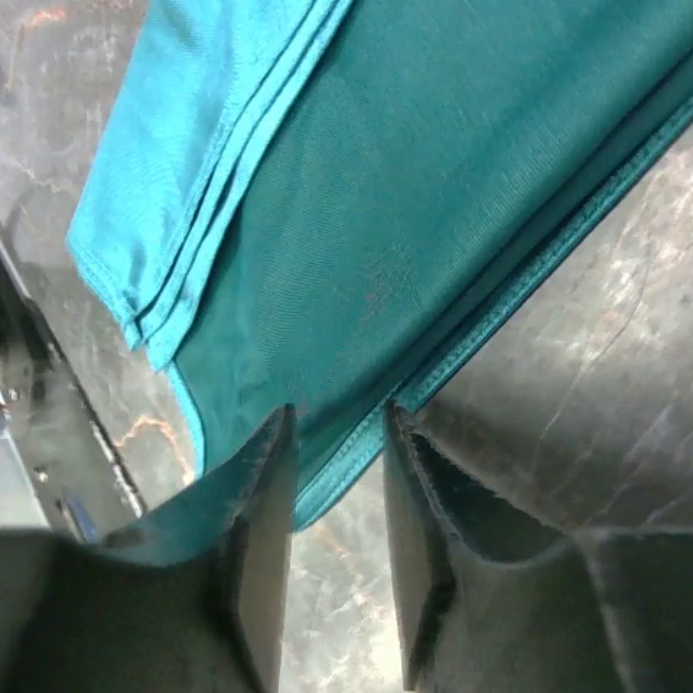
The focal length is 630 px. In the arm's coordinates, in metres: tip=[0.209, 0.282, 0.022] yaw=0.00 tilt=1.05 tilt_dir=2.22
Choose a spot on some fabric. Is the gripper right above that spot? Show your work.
Fabric: at (224, 58)
Where the gripper would land: (369, 412)
Gap right in the picture: about -0.062 m
Gap up in the picture: about 0.099 m
Picture right, in the arm's axes = (cos(yaw), sin(yaw)) = (cos(0.00), sin(0.00)) = (1.000, 0.000)
Picture up, in the arm's axes = (-sin(yaw), cos(yaw)) = (0.000, 1.000)
Move = gap right * picture right + gap up * picture up = -0.062 * (1.000, 0.000) + 0.099 * (0.000, 1.000) = (-0.062, 0.099) m
Target = tip + move = (0.209, 0.282) + (-0.062, 0.099) = (0.147, 0.381) m
Length of the move = sqrt((-0.062)^2 + 0.099^2) = 0.117 m
Lined up (within 0.02 m)? 0.117 >= 0.02, so no
